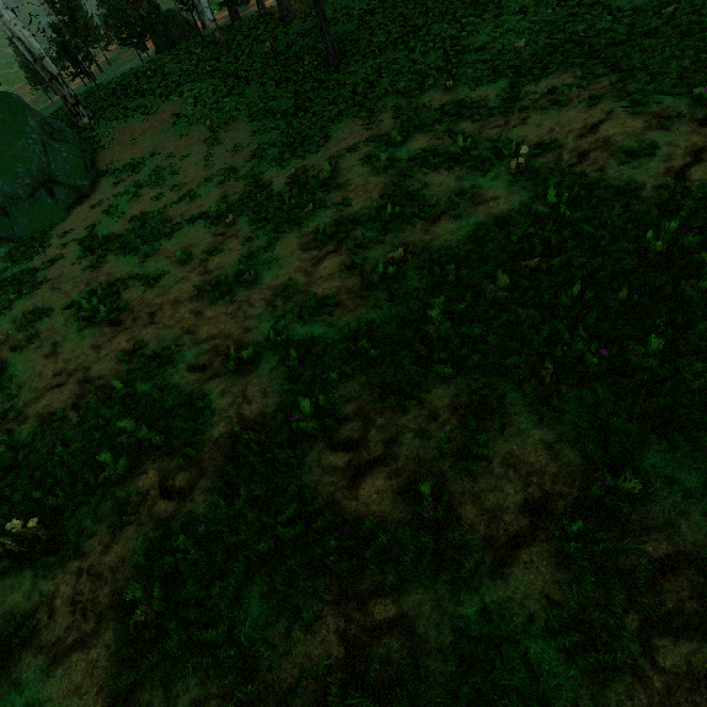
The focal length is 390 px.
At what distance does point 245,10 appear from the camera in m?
36.5

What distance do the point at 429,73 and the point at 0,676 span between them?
809 inches

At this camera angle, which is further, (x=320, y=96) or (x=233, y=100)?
(x=233, y=100)

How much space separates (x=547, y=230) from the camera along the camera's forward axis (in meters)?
8.19

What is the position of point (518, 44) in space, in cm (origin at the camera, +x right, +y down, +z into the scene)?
(606, -1138, 1524)

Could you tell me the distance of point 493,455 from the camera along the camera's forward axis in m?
5.36

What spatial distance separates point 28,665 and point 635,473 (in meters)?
8.26

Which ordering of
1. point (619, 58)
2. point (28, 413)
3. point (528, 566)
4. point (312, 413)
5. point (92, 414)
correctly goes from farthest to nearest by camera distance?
point (619, 58) > point (28, 413) > point (92, 414) > point (312, 413) > point (528, 566)

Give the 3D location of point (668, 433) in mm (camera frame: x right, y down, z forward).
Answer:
(3837, 989, 4895)

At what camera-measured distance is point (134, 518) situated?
6293 millimetres

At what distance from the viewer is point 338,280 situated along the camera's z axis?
30.1 ft

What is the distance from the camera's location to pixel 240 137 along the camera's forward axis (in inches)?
710

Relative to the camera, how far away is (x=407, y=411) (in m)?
6.18

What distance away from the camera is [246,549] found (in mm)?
5359

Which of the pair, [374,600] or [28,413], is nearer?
[374,600]

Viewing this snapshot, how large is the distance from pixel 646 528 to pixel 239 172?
661 inches

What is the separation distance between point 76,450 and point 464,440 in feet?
25.0

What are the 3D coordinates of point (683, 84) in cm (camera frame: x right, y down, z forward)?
(818, -667, 1034)

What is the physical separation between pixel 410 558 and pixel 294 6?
96.6 feet

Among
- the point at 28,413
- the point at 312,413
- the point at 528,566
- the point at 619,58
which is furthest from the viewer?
the point at 619,58

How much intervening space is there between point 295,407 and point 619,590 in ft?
15.9

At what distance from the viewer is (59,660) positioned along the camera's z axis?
16.4 ft

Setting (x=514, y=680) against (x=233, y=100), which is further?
(x=233, y=100)
